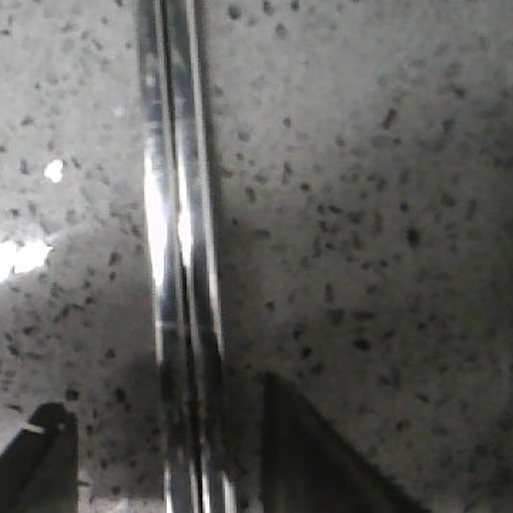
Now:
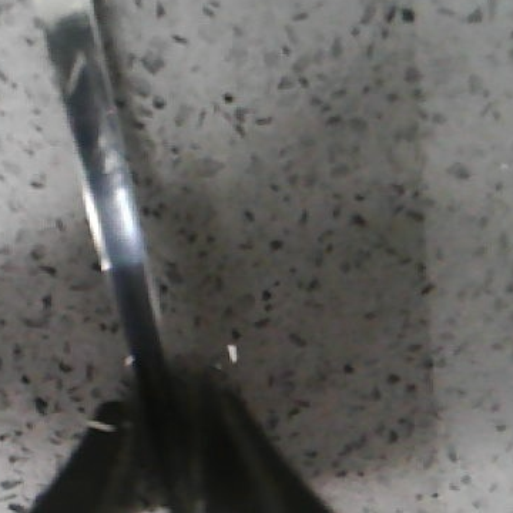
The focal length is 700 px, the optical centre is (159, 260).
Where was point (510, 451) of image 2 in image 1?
out of view
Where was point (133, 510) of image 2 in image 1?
on the gripper
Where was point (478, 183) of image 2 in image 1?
out of view
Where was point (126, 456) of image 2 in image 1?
on the gripper
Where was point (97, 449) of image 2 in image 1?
on the gripper
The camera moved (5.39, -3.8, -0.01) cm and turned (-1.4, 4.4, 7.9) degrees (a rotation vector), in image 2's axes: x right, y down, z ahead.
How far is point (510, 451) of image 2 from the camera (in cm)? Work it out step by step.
In image 1: out of view, so can't triangulate
Depth ≈ 13.3 cm
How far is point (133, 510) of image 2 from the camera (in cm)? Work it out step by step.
In image 1: it moves with the camera, so can't triangulate
Depth ≈ 10.1 cm
